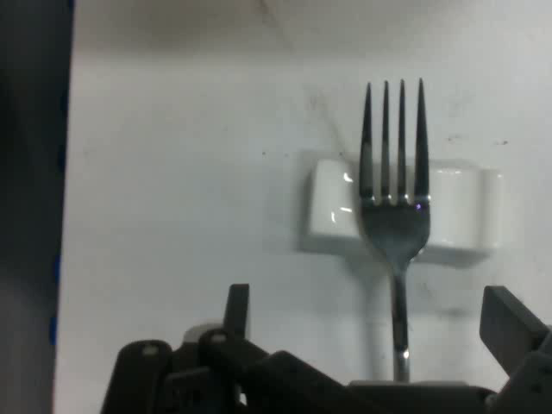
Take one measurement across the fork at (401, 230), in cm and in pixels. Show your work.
Real span ≈ 2.5 cm
Opposite edges: (364, 232), (429, 230)
Apparent span = √((429 − 364)² + (232 − 230)²) = 65 px
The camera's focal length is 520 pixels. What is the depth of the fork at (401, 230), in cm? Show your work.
Distance = focal length × real span ÷ apparent span = 520 × 2.5 ÷ 65 = 20.0 cm
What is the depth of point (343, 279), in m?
0.221
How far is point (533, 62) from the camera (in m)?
0.220
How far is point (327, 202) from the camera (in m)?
0.216
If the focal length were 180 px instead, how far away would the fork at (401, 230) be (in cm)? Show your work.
Distance = focal length × real span ÷ apparent span = 180 × 2.5 ÷ 65 = 6.9 cm
